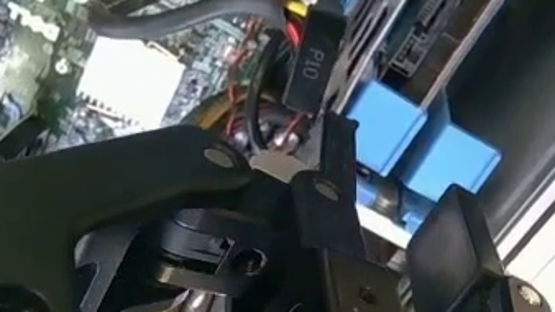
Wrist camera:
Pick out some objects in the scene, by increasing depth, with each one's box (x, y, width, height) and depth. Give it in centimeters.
1. blue plastic latch: [348, 82, 79, 94]; 20.5 cm
2. blue plastic latch: [401, 103, 100, 99]; 21.2 cm
3. black cable: [243, 31, 44, 120]; 29.1 cm

